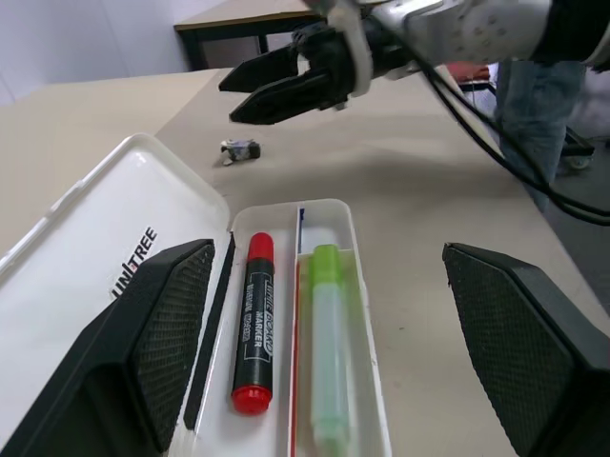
The z-distance from the camera to the spot at (306, 272) is 9.2 inches.
The 3D distance between the spot at (227, 373) and the spot at (379, 344) comes to 3.2 inches.
Out of the spot at (334, 73) and the spot at (132, 137), closest to the camera is the spot at (132, 137).
The real-world distance between the spot at (132, 137) and the spot at (235, 148) is approximately 6.1 inches.
Between the spot at (379, 344) and the spot at (235, 148), the one that lies farther from the camera is the spot at (235, 148).
Between the spot at (306, 272) and the spot at (334, 73), the distance is 5.6 inches.
The camera's distance to the spot at (522, 327) comes out to 2.7 inches.
The scene depth at the spot at (227, 373) is 7.6 inches.
